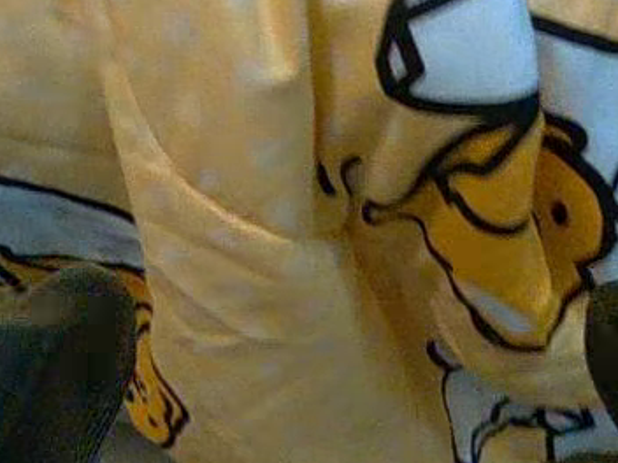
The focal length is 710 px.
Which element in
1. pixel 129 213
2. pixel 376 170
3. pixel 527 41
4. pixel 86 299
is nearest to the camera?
pixel 86 299

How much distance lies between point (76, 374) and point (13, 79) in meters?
0.21

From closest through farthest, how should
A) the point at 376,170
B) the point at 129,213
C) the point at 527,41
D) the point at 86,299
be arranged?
the point at 86,299
the point at 527,41
the point at 376,170
the point at 129,213

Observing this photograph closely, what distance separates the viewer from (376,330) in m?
0.32

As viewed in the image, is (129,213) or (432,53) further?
(129,213)

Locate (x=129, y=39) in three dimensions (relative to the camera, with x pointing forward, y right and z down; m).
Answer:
(0.236, -0.059, -0.063)

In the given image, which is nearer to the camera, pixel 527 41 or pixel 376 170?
pixel 527 41

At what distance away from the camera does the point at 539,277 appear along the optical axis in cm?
25.3

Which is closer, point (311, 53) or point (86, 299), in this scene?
point (86, 299)

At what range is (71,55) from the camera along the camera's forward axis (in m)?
0.26

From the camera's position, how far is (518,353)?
28.5 centimetres

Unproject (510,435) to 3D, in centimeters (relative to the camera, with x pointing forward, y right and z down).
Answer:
(47.6, 13.4, 13.7)

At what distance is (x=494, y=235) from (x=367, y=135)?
0.05 meters

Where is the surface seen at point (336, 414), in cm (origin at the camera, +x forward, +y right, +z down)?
(32.9, 1.3, 8.5)

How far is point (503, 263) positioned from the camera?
24.5 cm

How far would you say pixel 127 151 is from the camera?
0.26 meters

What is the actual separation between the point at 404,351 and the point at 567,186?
0.417 feet

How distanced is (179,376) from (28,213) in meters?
0.10

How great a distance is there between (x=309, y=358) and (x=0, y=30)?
0.17 meters

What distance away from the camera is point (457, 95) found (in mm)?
213

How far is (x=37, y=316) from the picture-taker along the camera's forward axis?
79mm

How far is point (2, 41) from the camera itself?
0.844 feet

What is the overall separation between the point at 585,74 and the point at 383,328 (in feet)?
0.46
